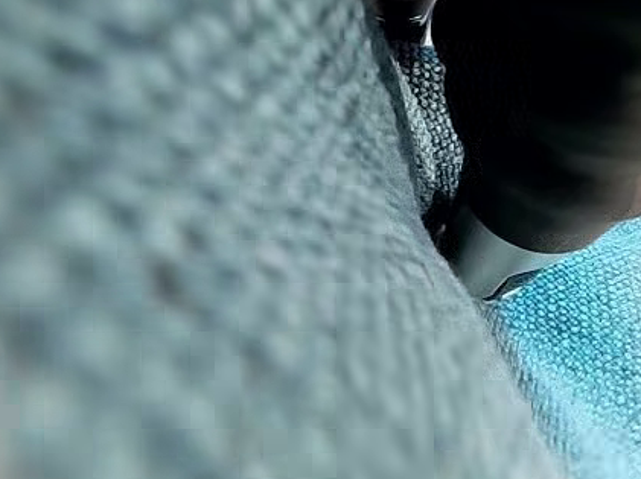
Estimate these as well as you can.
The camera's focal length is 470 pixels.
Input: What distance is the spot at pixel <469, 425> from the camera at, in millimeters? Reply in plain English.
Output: Looking through the camera, the spot at pixel <469, 425> is about 61mm away.
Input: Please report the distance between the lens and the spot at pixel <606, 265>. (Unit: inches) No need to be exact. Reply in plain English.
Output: The spot at pixel <606, 265> appears at a camera distance of 4in.
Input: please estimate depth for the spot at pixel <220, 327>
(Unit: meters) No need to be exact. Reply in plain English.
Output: Along the camera's viewing axis, the spot at pixel <220, 327> is 0.04m out.
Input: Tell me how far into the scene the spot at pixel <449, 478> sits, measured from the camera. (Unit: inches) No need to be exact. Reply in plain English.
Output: Along the camera's viewing axis, the spot at pixel <449, 478> is 2in out.
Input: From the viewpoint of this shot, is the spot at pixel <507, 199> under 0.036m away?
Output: no
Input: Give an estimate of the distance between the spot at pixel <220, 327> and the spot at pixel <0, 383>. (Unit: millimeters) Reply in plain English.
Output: The Euclidean distance from the spot at pixel <220, 327> to the spot at pixel <0, 383> measures 17mm.
